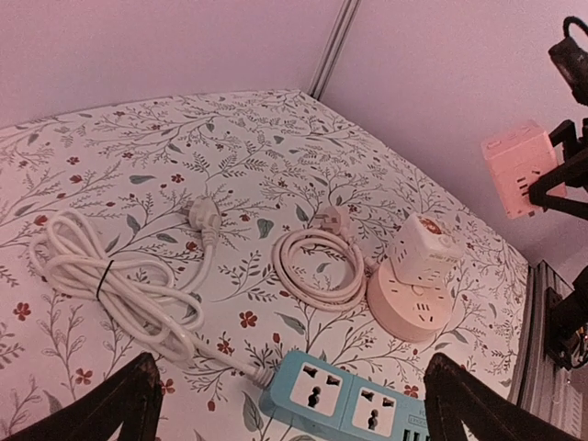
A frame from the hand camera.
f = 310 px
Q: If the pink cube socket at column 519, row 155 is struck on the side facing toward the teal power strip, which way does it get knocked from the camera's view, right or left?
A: Right.
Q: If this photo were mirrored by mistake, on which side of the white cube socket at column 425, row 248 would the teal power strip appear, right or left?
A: Right.
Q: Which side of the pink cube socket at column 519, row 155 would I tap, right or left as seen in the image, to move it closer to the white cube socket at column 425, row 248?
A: Right.
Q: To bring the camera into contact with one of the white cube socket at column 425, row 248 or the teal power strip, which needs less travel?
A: The teal power strip.
